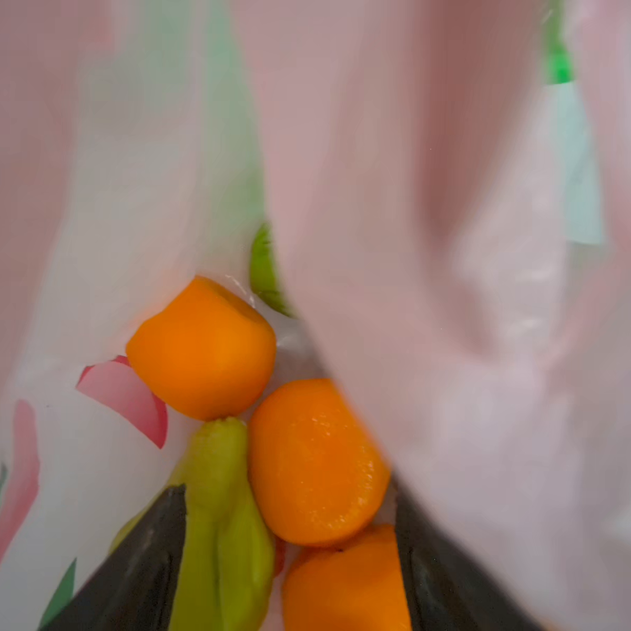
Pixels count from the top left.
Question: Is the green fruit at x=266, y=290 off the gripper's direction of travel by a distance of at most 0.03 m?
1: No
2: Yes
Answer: 2

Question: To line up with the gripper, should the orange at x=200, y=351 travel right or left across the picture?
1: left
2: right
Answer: 2

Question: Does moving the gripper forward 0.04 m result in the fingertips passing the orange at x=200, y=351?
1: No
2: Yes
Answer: 1

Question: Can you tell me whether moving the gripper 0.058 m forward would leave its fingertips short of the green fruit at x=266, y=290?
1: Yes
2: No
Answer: 1

